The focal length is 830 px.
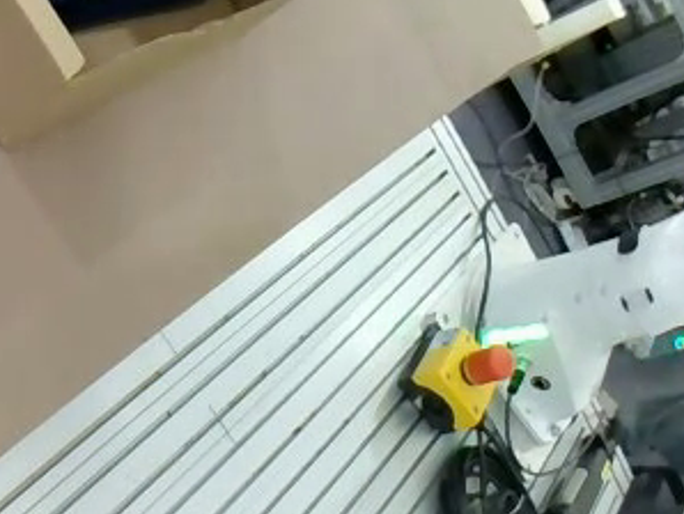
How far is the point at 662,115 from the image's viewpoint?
2.523m

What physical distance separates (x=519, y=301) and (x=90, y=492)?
0.542 meters

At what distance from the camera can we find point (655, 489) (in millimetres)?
2705

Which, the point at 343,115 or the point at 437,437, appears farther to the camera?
the point at 437,437

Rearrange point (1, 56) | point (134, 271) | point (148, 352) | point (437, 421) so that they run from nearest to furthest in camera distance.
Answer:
point (1, 56) < point (134, 271) < point (148, 352) < point (437, 421)

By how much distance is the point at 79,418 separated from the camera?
0.595 m

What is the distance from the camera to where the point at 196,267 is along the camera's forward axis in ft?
1.753

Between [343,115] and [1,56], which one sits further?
[343,115]

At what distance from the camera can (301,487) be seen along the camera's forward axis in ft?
2.376

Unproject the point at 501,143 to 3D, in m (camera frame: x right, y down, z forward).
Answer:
(0.531, -0.382, 2.732)

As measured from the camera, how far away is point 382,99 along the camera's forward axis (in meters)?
0.727

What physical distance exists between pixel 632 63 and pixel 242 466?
2.252 m

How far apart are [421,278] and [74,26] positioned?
0.521 meters

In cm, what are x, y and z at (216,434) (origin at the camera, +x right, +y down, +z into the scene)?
(-10.4, 14.7, 67.6)

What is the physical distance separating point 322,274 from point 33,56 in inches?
17.74

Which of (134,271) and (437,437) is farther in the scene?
(437,437)

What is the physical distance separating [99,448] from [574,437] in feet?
2.235

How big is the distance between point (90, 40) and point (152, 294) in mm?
176

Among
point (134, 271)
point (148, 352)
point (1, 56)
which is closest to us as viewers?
point (1, 56)

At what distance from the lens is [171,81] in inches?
22.11

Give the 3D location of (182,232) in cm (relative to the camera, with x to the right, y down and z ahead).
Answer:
(-10.3, -1.6, 53.4)

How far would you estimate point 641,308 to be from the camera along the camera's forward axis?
84.4 centimetres

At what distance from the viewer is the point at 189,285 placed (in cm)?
52.6
